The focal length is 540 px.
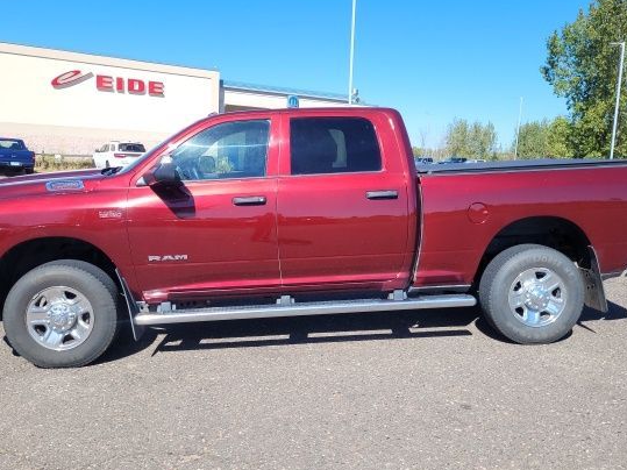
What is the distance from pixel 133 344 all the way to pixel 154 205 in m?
1.38

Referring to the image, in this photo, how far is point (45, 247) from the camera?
4.39m

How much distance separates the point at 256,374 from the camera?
13.4 ft

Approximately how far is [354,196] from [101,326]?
7.22ft

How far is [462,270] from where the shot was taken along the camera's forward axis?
4.63m

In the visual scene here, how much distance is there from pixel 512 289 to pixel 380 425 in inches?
76.4

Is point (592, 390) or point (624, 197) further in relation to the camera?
point (624, 197)

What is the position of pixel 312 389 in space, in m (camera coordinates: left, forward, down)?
(0.01, 3.82, 1.08)

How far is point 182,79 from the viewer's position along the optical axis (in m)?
40.8

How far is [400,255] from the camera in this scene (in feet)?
14.6

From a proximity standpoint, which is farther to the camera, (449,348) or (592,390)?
(449,348)

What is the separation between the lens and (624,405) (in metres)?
3.55

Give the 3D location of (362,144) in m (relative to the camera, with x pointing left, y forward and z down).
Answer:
(-0.41, 4.53, -0.76)

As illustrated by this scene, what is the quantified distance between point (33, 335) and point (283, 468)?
2396mm

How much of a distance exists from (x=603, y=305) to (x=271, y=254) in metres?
2.95

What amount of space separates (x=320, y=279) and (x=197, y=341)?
1261mm

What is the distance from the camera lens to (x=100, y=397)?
373 cm

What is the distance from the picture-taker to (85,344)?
4189 mm

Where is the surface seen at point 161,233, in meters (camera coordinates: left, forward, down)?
(1.17, 4.15, -0.01)

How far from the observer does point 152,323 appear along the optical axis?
4157mm
